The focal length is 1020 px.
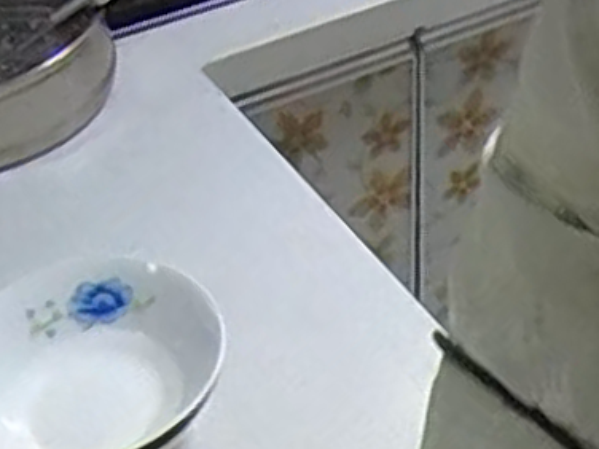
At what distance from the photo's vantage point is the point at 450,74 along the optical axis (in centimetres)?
116.4

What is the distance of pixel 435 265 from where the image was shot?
4.486 ft

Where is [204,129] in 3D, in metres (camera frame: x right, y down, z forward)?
(-0.081, -0.081, 0.875)

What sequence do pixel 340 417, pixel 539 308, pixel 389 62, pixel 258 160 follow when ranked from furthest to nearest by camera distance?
pixel 389 62
pixel 258 160
pixel 340 417
pixel 539 308

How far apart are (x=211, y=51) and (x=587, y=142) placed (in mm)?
649

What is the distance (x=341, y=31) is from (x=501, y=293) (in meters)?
0.654

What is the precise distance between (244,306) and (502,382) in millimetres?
323

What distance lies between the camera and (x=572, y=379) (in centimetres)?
40.2

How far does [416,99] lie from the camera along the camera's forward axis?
1.157 meters

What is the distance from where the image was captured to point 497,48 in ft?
3.902

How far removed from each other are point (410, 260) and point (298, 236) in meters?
0.589

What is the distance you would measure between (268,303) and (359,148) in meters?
0.482

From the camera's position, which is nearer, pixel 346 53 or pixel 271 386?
pixel 271 386

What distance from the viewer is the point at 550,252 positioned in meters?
0.394

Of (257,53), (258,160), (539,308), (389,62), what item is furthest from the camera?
(389,62)

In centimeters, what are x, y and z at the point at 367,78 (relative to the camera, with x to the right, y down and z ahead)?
(7.3, -15.7, 109.6)

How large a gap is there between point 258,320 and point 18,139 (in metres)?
0.280

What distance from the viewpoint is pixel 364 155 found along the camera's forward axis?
1173 mm

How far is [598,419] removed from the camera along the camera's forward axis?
411mm

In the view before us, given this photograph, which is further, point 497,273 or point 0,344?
point 0,344

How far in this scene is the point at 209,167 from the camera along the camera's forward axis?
32.95 inches

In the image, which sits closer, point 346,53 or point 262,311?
point 262,311

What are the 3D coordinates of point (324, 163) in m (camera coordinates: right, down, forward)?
(0.028, -0.069, 1.143)
